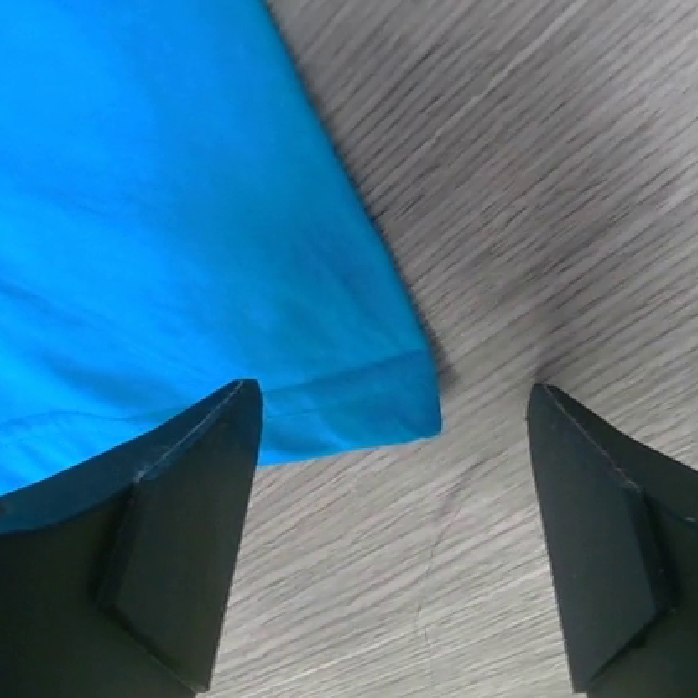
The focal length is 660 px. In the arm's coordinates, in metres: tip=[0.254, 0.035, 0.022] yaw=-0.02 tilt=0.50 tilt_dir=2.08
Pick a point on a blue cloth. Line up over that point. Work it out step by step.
Blue cloth: pixel (116, 220)
Going straight down, the gripper lands at: (397, 388)
Gap right in the image ≈ -0.069 m
Gap up in the image ≈ 0.035 m
Image right, in the arm's axes = (cos(yaw), sin(yaw)) = (cos(-0.02), sin(-0.02)) = (1.000, -0.020)
Image up, in the arm's axes = (-sin(yaw), cos(yaw)) = (0.020, 1.000)
Move = gap right × image right + gap up × image up = -0.069 × (1.000, -0.020) + 0.035 × (0.020, 1.000) = (-0.068, 0.036) m
New position = tip + move = (0.254, 0.035) + (-0.068, 0.036) = (0.186, 0.071) m
Length of the move = √((-0.068)² + 0.036²) = 0.077 m
Already lined up (within 0.02 m)? 0.077 ≥ 0.02, so no
